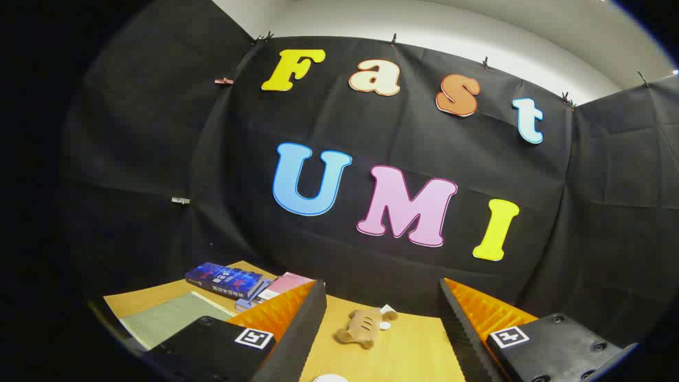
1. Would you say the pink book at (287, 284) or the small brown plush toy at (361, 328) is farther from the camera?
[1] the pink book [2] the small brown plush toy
1
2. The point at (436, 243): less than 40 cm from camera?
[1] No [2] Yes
1
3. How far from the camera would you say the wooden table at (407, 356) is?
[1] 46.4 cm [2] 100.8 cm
1
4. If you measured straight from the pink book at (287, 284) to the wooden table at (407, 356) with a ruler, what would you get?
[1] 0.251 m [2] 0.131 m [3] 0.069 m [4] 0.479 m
4
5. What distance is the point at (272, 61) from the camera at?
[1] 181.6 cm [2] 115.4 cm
2
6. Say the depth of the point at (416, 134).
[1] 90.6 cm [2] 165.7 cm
1
